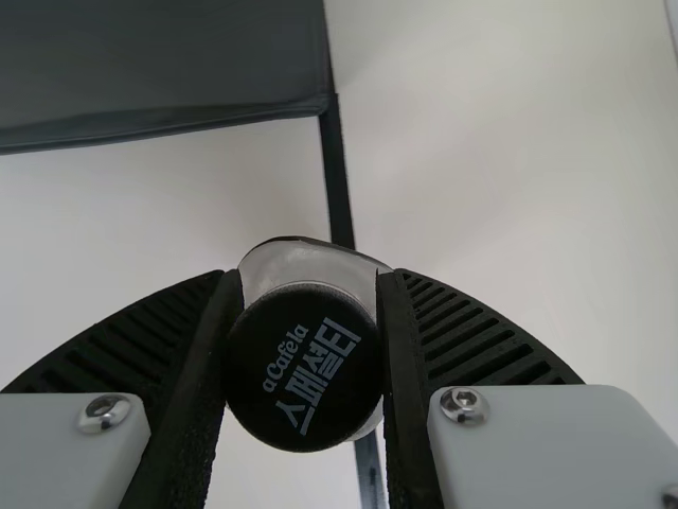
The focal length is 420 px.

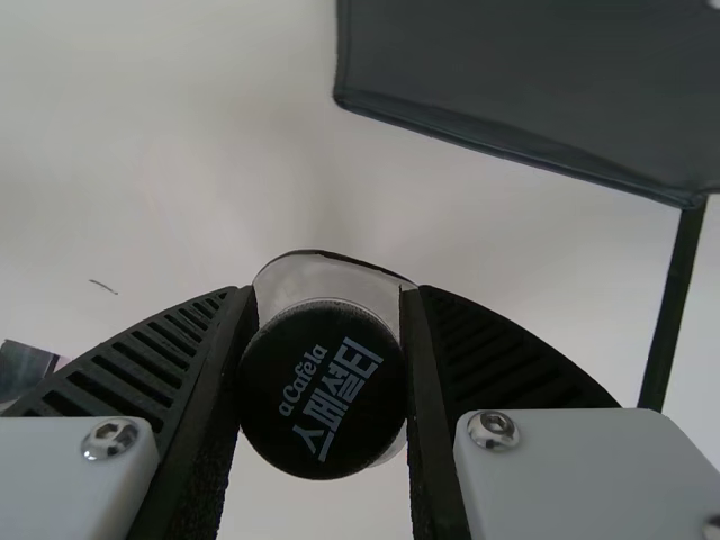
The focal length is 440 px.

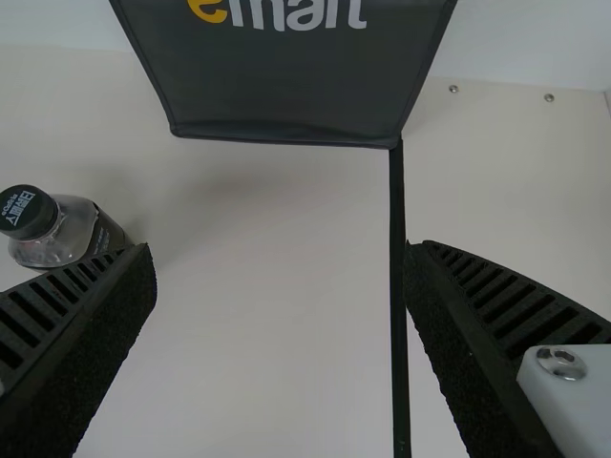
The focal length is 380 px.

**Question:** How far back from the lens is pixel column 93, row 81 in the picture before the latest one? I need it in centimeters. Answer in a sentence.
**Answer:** It's about 33.1cm away.

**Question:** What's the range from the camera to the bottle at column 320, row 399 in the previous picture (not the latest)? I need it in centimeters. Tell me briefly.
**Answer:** Looks like 9.7cm.

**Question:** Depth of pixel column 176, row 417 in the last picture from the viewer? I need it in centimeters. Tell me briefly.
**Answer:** About 36.8cm.

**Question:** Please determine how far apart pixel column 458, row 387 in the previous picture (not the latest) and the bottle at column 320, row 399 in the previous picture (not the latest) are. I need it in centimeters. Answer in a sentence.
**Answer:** I get 3.2cm.

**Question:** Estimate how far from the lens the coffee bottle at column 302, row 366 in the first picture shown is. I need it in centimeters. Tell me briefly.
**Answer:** 9.6cm or so.

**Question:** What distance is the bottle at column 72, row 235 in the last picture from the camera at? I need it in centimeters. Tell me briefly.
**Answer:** 30.3cm or so.

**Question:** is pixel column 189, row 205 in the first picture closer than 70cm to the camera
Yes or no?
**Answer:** yes

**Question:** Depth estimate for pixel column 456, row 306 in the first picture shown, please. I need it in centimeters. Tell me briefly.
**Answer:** Roughly 9.8cm.

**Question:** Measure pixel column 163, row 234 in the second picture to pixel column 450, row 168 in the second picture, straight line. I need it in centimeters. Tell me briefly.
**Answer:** Straight line: 21.8cm.

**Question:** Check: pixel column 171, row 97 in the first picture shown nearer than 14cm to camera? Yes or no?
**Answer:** no

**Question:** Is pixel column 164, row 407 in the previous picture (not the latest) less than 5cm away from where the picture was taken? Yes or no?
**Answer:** no

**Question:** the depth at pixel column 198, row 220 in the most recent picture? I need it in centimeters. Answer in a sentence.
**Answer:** Pixel column 198, row 220 in the most recent picture sits about 44.6cm away.

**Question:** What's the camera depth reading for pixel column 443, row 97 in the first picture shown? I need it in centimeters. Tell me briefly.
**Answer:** 35.2cm, roughly.

